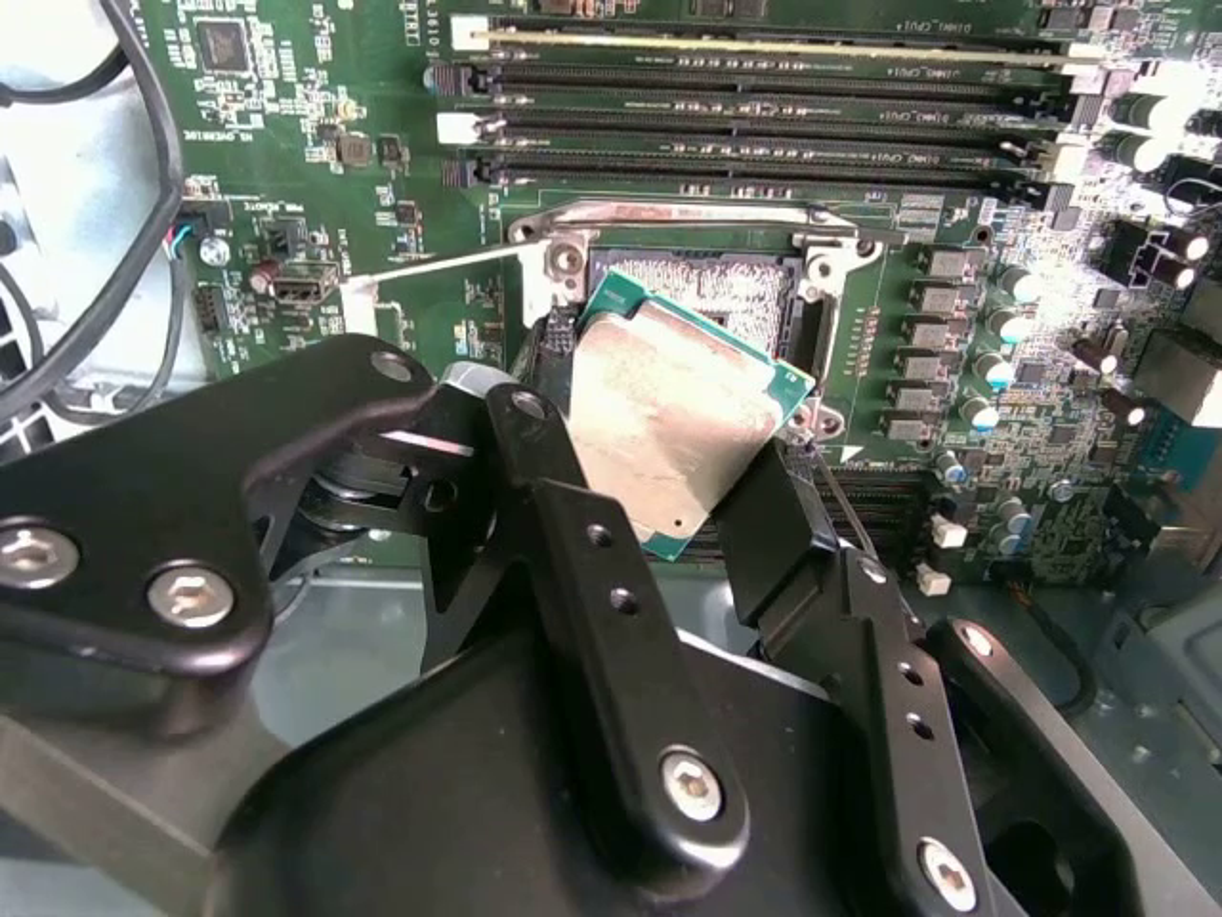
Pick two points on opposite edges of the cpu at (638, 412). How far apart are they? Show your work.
Physical size ≈ 4.0 cm
Edges: (572, 376), (744, 471)
Size in pixels = √((744 − 572)² + (471 − 376)²) = 196 px
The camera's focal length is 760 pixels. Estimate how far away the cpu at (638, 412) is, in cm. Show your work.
Distance from the camera = focal length × physical size ÷ size in pixels = 760 × 4.0 ÷ 196 = 15.5 cm
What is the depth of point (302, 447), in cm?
8.9
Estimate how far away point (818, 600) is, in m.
0.122
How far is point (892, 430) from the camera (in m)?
0.231
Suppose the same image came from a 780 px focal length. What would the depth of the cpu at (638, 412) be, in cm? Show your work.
Distance from the camera = focal length × physical size ÷ size in pixels = 780 × 4.0 ÷ 196 = 15.9 cm
